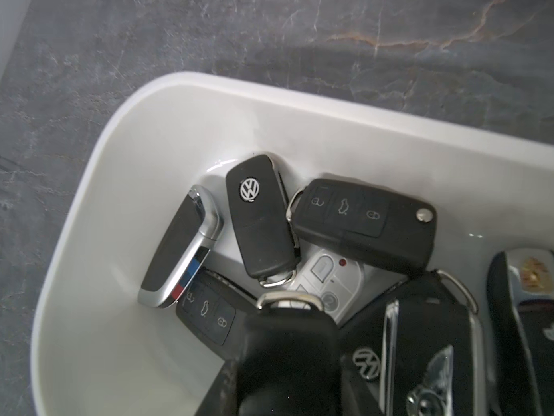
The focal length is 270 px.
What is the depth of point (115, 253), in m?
0.155
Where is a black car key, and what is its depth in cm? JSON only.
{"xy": [373, 225], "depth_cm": 12.1}
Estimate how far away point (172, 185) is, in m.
0.171
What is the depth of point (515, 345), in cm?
10.1
